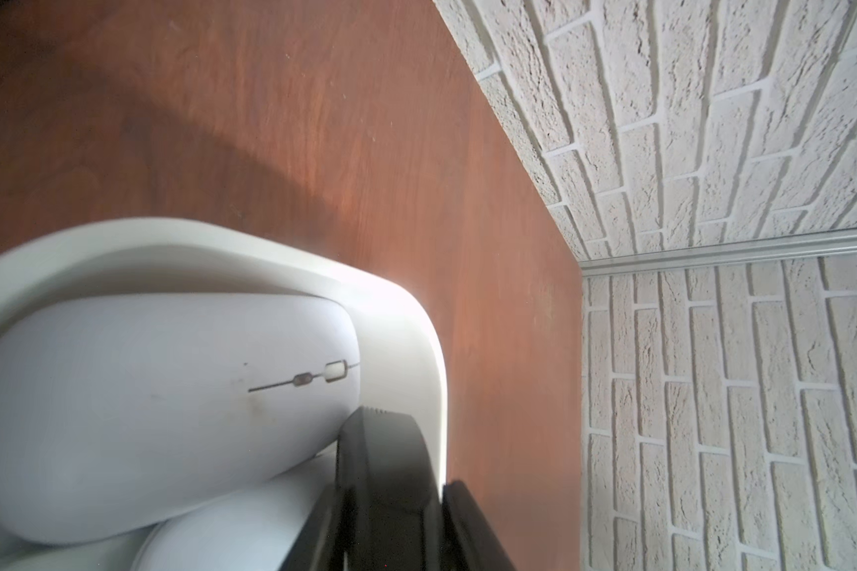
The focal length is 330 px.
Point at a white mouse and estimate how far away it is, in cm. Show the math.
Position in the image: (152, 401)
Opposite edges: (157, 294), (177, 514)
Apparent span = √((177 - 157)² + (514 - 294)²) = 221 px
True span ≈ 5.5 cm
Depth = focal length · true span / apparent span = 330 · 5.5 / 221 = 8.2 cm
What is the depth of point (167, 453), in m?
0.083
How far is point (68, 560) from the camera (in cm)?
8.6
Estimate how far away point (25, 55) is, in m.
0.104
